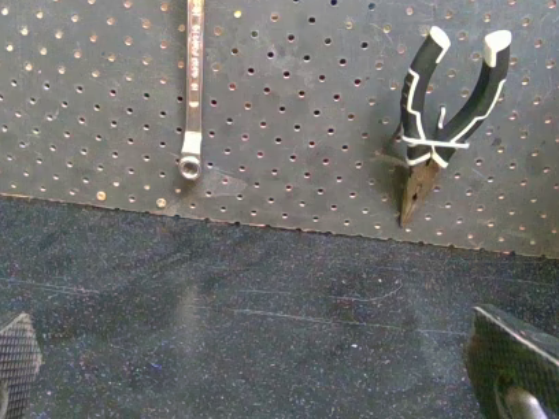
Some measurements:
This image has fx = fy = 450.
1. Report the horizontal and vertical correction that brings the gripper in line with the wrench at pixel <196, 51>. Answer in a sentence.
Relative to where the gripper currently aims, the wrench at pixel <196, 51> lies 4.7 cm left and 1.1 cm up.
2. What is the forward (approach-axis) distance from the jaw tips to the wrench at pixel <196, 51>? Answer in a sentence.
In the pointing direction, the distance still to close between the jaws and the wrench at pixel <196, 51> is 24.8 cm.
